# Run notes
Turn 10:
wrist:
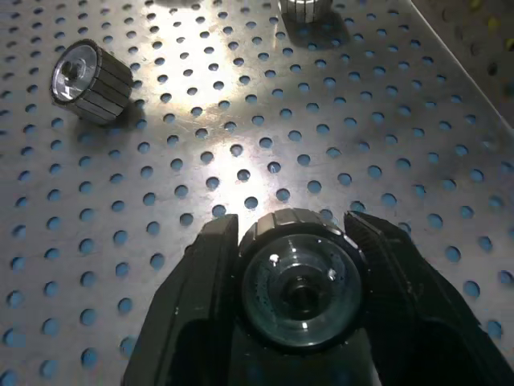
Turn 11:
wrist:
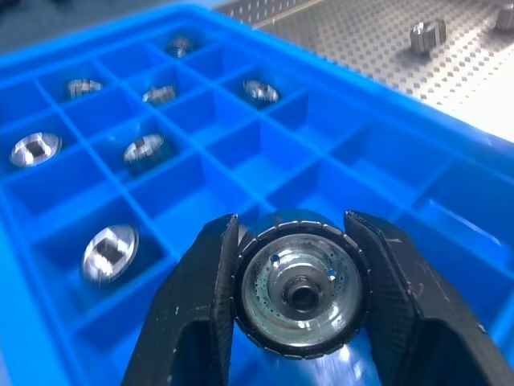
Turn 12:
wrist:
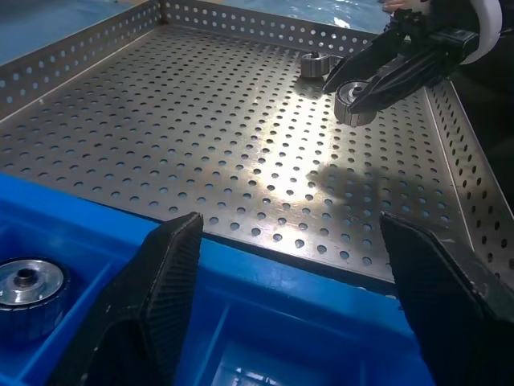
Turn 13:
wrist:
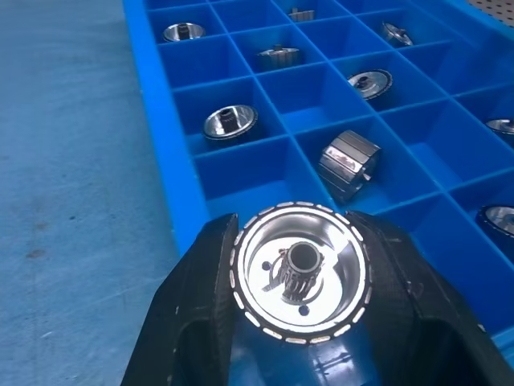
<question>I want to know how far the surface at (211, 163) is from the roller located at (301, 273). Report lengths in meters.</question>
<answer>Looks like 0.095 metres.</answer>
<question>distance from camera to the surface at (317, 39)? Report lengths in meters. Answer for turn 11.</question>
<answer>Depth: 0.427 metres.</answer>
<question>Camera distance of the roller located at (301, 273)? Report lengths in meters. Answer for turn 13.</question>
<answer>That's 0.078 metres.</answer>
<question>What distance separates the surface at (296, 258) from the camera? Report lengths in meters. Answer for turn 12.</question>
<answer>Roughly 0.199 metres from the viewpoint.</answer>
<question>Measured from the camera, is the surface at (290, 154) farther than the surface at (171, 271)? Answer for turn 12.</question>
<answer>yes</answer>
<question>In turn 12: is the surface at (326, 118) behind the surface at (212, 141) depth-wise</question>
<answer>yes</answer>
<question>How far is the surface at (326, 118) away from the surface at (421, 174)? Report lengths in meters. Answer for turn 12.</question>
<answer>The distance is about 0.113 metres.</answer>
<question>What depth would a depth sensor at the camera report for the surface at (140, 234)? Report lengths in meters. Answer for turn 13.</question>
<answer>About 0.178 metres from the camera.</answer>
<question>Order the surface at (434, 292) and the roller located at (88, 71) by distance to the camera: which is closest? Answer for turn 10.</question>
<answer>Closer: the surface at (434, 292)</answer>
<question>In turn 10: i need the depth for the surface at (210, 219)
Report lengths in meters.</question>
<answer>0.141 metres from the camera.</answer>
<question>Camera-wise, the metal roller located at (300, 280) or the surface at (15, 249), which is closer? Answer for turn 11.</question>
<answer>Pretty sure it's the metal roller located at (300, 280).</answer>
